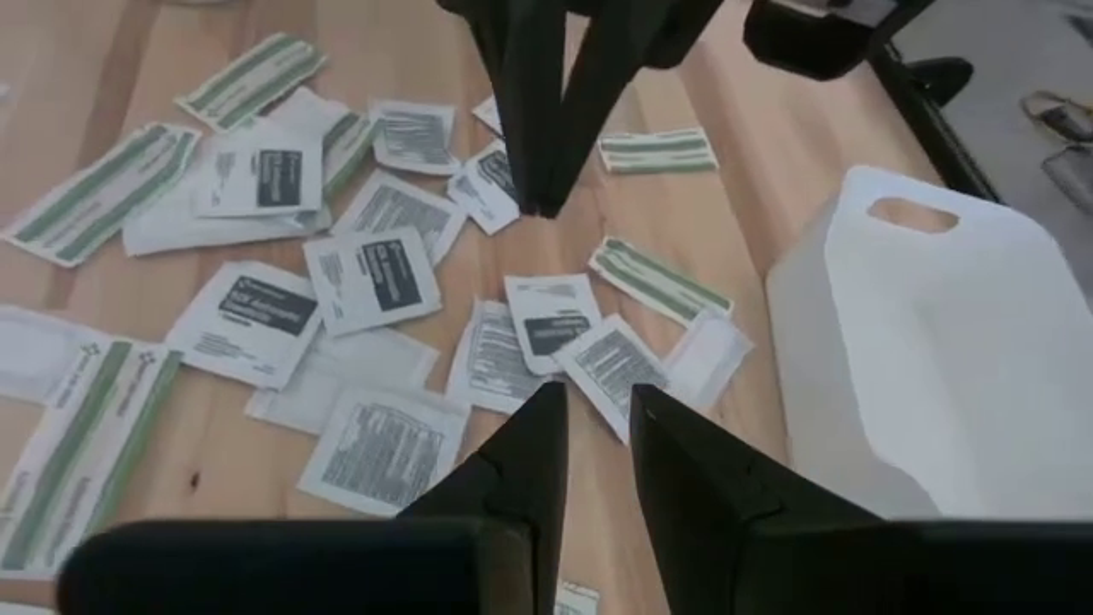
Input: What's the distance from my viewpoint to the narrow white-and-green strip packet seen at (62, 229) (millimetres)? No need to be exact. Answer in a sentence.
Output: The camera is 236 millimeters from the narrow white-and-green strip packet seen at (62, 229).
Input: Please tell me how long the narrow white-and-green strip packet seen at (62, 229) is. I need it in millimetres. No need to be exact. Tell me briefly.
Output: Estimated 85 millimeters.
